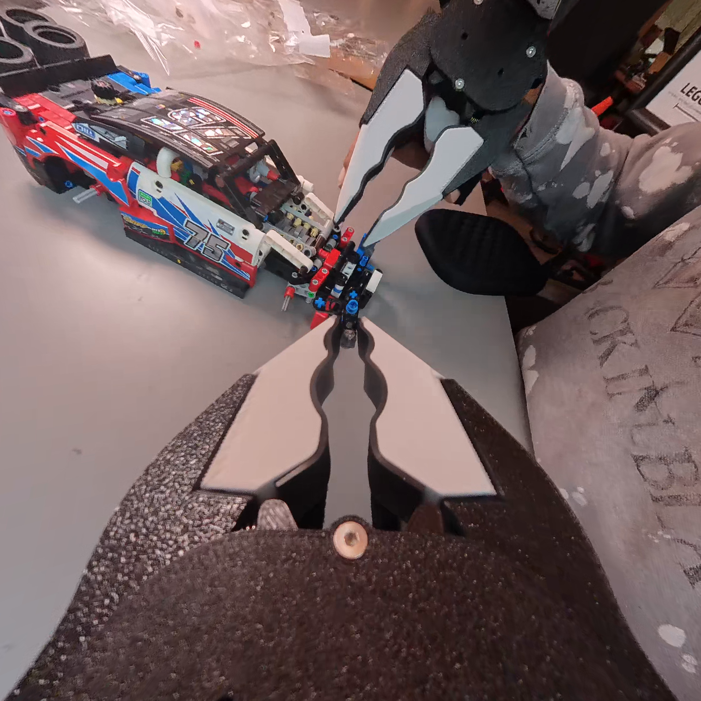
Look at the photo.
### Can you tell how far the desk at (114, 379) is from the camera, in cm? Round it. Number only.
17

### So how far away from us is the model car at (171, 190) in this picture, in cm? Round it. Number only.
20

### Determine whether the surface at (115, 429) is positioned at a distance of less than 8 cm from the camera. Return a boolean.
false

### What's the 3D distance the desk at (114, 379) to the model car at (171, 190), in cm? Round it. Number only.
13

